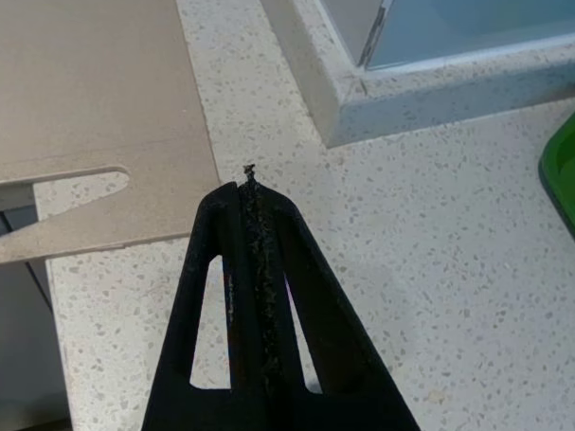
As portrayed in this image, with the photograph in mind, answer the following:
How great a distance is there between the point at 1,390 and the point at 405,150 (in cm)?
63.5

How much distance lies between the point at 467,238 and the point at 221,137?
0.15 metres

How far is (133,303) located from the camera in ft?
1.02

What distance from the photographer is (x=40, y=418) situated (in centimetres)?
94.9

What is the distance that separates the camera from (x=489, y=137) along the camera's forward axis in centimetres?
40.5

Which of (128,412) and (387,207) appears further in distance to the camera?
(387,207)

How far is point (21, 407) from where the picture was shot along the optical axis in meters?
0.85

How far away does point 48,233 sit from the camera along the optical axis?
0.32 m

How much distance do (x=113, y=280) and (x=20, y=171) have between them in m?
0.09

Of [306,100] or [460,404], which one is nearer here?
[460,404]

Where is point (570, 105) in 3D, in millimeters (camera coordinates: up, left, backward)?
(71, -180, -429)

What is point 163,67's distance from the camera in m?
0.38

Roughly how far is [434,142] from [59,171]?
0.746 ft

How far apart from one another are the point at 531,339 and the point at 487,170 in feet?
0.35

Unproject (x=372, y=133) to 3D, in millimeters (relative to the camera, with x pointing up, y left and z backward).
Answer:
(49, -49, -381)

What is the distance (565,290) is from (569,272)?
0.040ft

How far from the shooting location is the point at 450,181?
383mm

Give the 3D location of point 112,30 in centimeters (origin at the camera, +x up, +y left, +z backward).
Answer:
(12.2, 11.6, -39.2)

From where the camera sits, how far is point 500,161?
397 mm

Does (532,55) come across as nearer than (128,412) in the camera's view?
No

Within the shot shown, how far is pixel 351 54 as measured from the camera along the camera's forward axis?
1.139 feet
